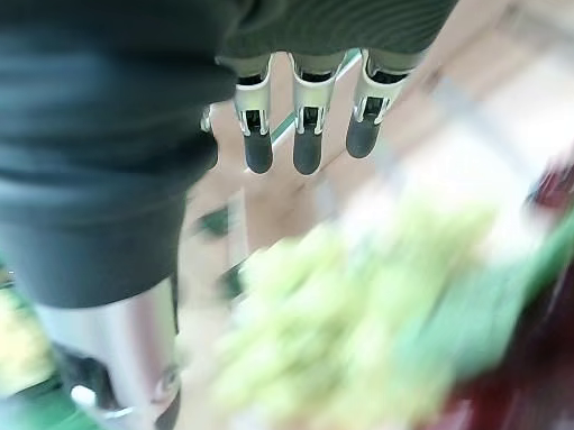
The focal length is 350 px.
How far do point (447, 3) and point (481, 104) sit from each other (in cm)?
27.3

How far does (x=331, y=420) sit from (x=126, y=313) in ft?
0.537

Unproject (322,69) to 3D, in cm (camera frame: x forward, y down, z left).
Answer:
(14.5, -5.6, -1.4)

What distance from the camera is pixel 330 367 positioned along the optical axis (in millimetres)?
176

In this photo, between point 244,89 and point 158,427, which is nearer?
point 158,427

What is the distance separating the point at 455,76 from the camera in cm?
36.1

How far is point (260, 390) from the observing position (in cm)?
19.1

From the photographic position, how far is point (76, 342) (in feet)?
0.238

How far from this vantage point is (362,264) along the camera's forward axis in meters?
0.191

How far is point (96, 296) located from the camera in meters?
0.067

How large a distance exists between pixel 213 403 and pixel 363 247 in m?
0.140

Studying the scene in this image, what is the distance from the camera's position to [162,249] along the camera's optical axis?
0.226ft

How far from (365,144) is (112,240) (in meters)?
0.135

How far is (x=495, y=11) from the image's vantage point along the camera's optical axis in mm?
363

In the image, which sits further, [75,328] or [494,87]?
[494,87]

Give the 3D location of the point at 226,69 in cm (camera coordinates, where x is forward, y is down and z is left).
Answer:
(6.1, -2.4, 1.0)

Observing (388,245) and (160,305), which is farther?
(388,245)

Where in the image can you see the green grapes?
[333,317]
